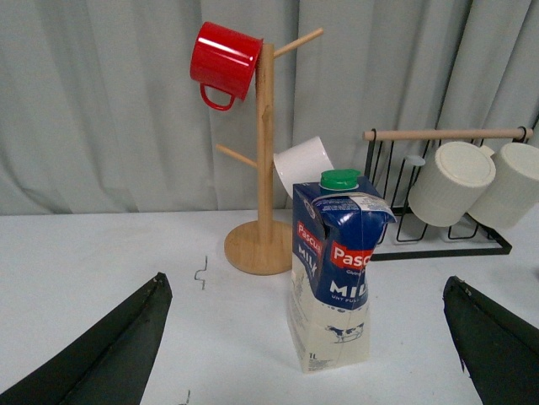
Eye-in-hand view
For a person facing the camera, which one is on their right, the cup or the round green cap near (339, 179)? the cup
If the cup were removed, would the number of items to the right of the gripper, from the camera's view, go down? no
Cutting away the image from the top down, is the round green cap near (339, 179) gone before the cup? no
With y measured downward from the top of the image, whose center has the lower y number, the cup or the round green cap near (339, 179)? the cup
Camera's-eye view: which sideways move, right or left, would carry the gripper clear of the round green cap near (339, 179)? left
